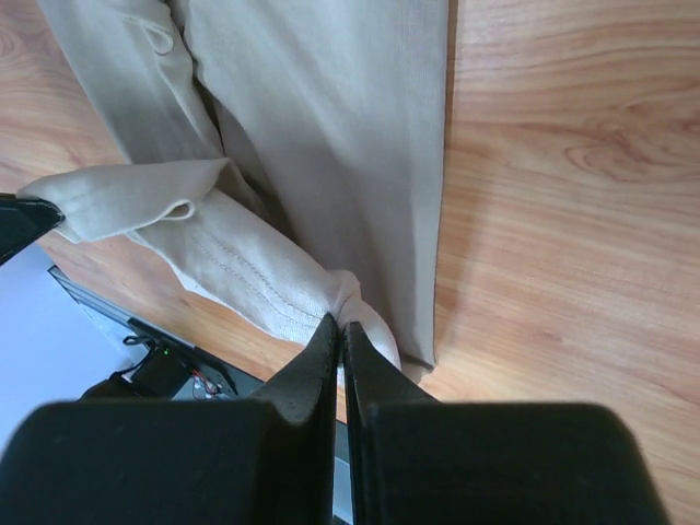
In this image, the depth of the surface at (438, 298) is roughly twenty-three centimetres.
In this image, the depth of the surface at (225, 112) is roughly twenty centimetres.
In this image, the depth of the surface at (334, 68) is roughly sixteen centimetres.
In this image, the depth of the surface at (546, 58) is roughly twelve centimetres.
In this image, the depth of the surface at (277, 158) is roughly twenty centimetres.
In this image, the depth of the surface at (46, 261) is roughly seventy-one centimetres.
The distance between the lens and the surface at (328, 504) is seven centimetres.
